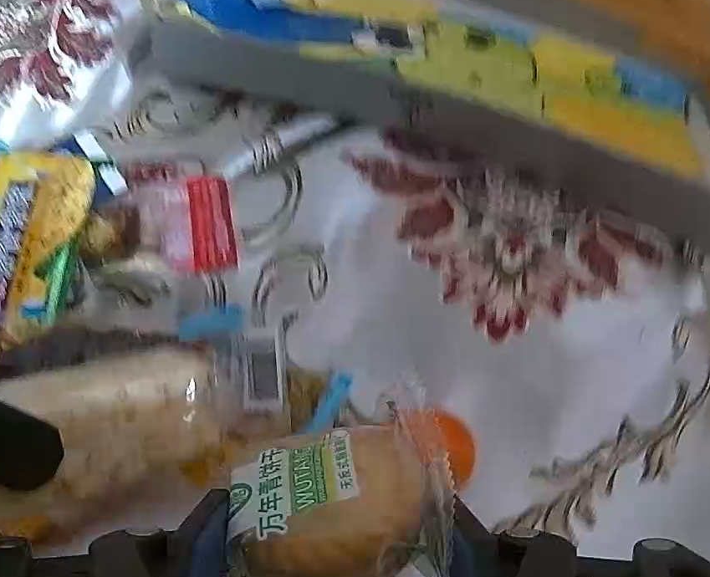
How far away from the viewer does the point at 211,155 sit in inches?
12.81

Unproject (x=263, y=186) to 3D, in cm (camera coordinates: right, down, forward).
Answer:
(-4.3, -4.9, 29.2)

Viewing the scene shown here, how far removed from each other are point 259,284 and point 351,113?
120 millimetres

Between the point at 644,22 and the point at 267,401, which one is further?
the point at 644,22

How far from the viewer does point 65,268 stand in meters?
0.23

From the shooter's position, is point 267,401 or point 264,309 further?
point 264,309

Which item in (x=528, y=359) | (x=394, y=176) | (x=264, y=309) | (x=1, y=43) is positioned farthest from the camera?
(x=1, y=43)

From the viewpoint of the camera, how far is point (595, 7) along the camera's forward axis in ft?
1.54

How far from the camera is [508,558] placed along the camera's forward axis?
0.307 ft

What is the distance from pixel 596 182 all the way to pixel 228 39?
0.21 meters

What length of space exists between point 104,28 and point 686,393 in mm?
396

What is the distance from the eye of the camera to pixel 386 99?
0.32m

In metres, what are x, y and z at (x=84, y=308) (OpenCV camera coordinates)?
(-0.117, 0.007, 0.253)

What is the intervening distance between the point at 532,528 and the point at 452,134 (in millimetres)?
199

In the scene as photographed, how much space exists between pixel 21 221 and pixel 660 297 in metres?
0.28

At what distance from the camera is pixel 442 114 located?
31.0cm

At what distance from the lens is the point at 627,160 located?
0.29m

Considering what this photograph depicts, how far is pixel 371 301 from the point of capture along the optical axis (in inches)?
10.59

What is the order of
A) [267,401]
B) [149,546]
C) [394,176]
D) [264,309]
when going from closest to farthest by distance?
1. [149,546]
2. [267,401]
3. [264,309]
4. [394,176]

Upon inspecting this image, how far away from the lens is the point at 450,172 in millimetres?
311

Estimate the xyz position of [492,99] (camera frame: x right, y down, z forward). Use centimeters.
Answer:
(9.0, -12.6, 39.3)

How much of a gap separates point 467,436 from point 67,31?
1.147 feet

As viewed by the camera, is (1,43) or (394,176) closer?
(394,176)
